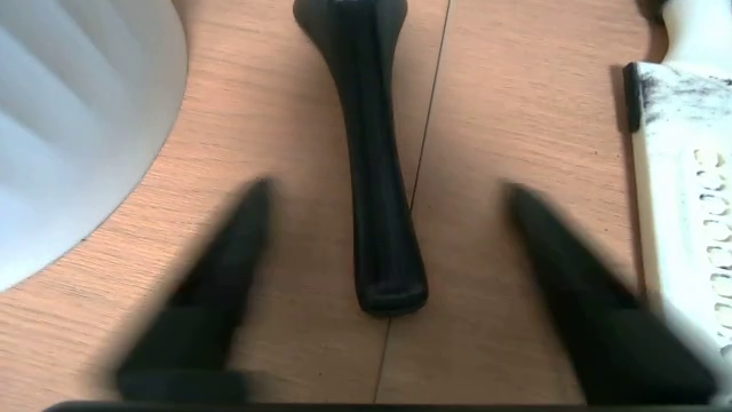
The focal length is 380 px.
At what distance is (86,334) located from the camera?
0.411 feet

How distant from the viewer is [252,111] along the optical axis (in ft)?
0.489

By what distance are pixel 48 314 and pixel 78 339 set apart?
14 mm

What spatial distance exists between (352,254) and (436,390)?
0.052 m

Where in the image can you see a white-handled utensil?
[686,229]

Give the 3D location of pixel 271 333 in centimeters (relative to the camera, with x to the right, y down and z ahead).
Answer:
(-3.1, 4.3, 12.6)

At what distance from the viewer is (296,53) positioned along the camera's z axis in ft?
0.515

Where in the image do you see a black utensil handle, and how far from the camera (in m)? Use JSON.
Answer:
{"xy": [375, 172], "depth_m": 0.129}

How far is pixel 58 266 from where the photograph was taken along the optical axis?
0.432 feet

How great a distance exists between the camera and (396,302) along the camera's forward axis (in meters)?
0.119

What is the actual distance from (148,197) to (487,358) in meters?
0.133

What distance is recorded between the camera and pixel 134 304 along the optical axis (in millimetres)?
128

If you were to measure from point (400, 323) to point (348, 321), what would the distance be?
0.018 m

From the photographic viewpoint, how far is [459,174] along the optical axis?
144 millimetres

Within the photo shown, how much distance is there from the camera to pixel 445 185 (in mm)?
142

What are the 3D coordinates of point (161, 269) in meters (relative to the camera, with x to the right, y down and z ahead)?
(-0.071, 0.023, 0.131)
